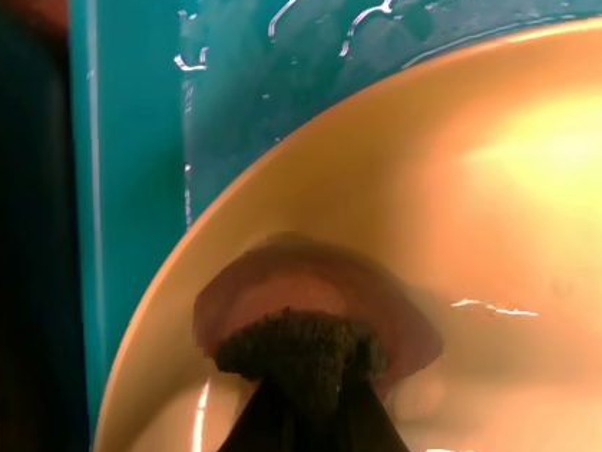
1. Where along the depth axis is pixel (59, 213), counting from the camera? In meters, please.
~0.084 m
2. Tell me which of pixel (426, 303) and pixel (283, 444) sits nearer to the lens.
pixel (283, 444)
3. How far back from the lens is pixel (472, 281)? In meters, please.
~0.091 m
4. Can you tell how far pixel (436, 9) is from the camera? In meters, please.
~0.086 m
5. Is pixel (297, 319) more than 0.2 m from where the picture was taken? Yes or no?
no
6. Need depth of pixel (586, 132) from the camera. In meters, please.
~0.082 m
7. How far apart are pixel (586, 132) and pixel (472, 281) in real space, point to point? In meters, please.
~0.034 m
